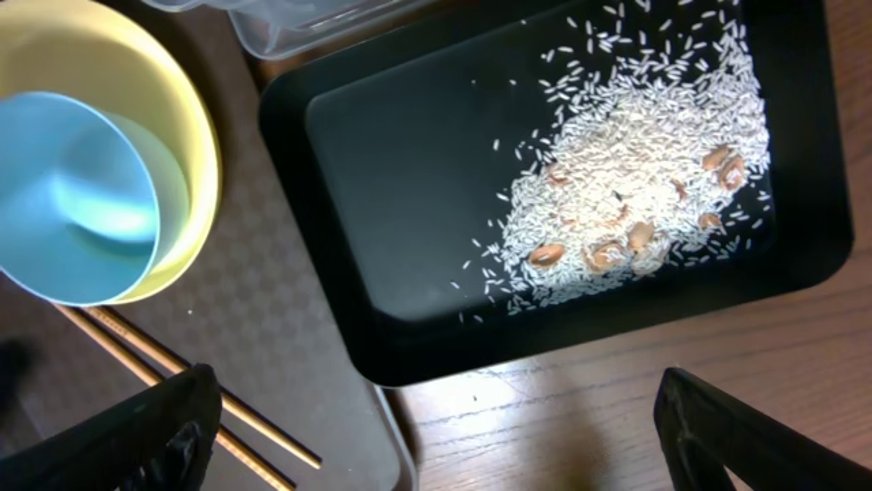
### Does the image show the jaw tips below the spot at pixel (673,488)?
No.

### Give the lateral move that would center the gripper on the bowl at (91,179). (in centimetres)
Roughly 22 centimetres left.

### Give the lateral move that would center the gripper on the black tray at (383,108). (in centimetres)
Roughly 3 centimetres left.

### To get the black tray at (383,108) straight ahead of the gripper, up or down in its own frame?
You'd move up.

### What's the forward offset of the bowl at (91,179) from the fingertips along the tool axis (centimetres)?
About 20 centimetres along the axis.

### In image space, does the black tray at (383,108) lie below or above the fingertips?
In the image, the black tray at (383,108) is above the fingertips.

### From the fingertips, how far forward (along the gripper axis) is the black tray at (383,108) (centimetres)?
20 centimetres in the pointing direction.

